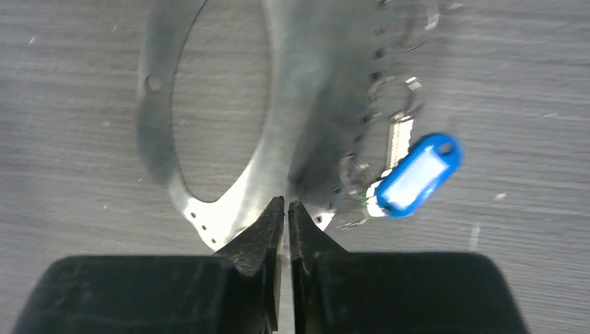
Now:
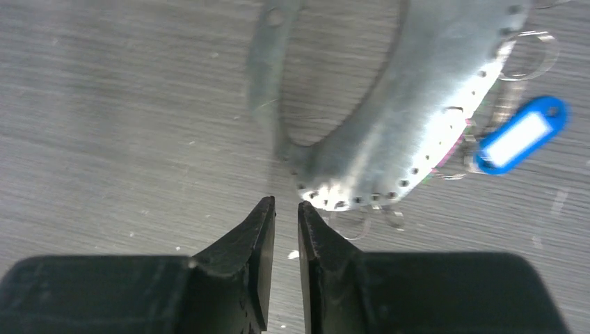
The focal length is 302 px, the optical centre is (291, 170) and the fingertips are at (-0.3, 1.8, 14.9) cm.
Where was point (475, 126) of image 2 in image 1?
[369, 169]
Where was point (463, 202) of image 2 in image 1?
[377, 245]
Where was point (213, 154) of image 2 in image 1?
[126, 216]
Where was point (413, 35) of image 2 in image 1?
[286, 87]
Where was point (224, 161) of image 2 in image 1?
[138, 222]
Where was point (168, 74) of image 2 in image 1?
[68, 145]
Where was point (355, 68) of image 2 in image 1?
[239, 124]
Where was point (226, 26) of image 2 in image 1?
[110, 97]
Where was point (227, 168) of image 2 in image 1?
[142, 228]
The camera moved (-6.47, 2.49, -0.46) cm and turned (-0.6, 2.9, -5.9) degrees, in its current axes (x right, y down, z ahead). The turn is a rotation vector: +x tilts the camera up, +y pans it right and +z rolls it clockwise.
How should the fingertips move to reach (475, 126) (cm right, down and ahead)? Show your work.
Same point in image 1: (369, 169)
Lens distortion: small
With the camera's turn undone = (369, 169) rotated by (0.6, -2.9, 5.9) degrees = (353, 173)
Disparity in x = 353 − 475 = -122 px
Pixels from centre = 353 − 291 = 62 px
Depth = (focal length × move right − pixels from centre × move ahead) ÷ disparity = (302 × (-6.47) − 62 × (-0.46)) ÷ (-122) = (-1953.94 − (-28.52)) ÷ (-122) = -1925.42 ÷ (-122) = 15.8 cm
Right of the camera = (x − centre x) × depth ÷ focal length = (475 − 291) × 15.8 ÷ 302 = 9.6 cm
Down from the camera = (y − centre y) × depth ÷ focal length = (126 − 170) × 15.8 ÷ 302 = -2.3 cm
From the fingertips = (right, down, depth) − fingertips = (9.6, -2.3, 15.8) − (-0.3, 1.8, 14.9) = (9.9, -4.1, 0.9) cm
Is that point where the fingertips would close? no
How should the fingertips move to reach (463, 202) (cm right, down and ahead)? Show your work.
Same point in image 1: (377, 245)
Lens distortion: small
With the camera's turn undone = (377, 245) rotated by (0.6, -2.9, 5.9) degrees = (353, 248)
Disparity in x = 353 − 463 = -110 px
Pixels from centre = 353 − 291 = 62 px
Depth = (focal length × move right − pixels from centre × move ahead) ÷ disparity = (302 × (-6.47) − 62 × (-0.46)) ÷ (-110) = (-1953.94 − (-28.52)) ÷ (-110) = -1925.42 ÷ (-110) = 17.5 cm
Right of the camera = (x − centre x) × depth ÷ focal length = (463 − 291) × 17.5 ÷ 302 = 10.0 cm
Down from the camera = (y − centre y) × depth ÷ focal length = (202 − 170) × 17.5 ÷ 302 = 1.9 cm
From the fingertips = (right, down, depth) − fingertips = (10.0, 1.9, 17.5) − (-0.3, 1.8, 14.9) = (10.3, 0.1, 2.6) cm
Is that point where the fingertips would close? no
